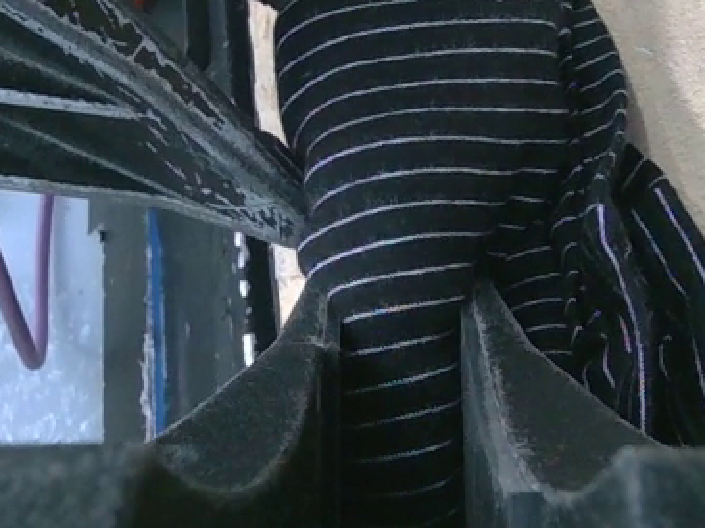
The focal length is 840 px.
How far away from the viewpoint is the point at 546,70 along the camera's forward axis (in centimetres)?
13.8

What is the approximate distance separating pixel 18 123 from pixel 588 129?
0.336ft

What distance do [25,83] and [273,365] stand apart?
0.220 ft

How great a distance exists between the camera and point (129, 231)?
0.346 m

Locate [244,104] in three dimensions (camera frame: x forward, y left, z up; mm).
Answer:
(293, 37, 56)

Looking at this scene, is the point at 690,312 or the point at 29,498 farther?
the point at 690,312

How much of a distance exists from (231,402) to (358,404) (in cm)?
3.0

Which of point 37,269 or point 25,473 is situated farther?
point 37,269

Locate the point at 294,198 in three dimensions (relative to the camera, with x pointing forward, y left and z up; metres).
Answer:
(0.139, 0.009, 0.011)

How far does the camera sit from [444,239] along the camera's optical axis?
0.412ft

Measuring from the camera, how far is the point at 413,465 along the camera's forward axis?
117 mm

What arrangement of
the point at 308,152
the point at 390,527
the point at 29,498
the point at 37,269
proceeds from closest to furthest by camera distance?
1. the point at 29,498
2. the point at 390,527
3. the point at 308,152
4. the point at 37,269

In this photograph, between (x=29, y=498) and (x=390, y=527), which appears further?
(x=390, y=527)

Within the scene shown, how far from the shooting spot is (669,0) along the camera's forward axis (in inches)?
5.73

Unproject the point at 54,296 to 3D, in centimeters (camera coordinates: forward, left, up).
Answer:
(41.6, 14.3, -1.5)

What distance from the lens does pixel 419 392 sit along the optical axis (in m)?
0.119

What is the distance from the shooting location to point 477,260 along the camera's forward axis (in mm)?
128

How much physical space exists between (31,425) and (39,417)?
12 mm

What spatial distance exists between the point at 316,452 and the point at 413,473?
44 millimetres

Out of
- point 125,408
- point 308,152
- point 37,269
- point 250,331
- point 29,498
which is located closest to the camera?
point 29,498

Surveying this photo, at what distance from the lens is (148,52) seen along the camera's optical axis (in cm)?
12.4

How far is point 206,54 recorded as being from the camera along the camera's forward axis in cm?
31.0
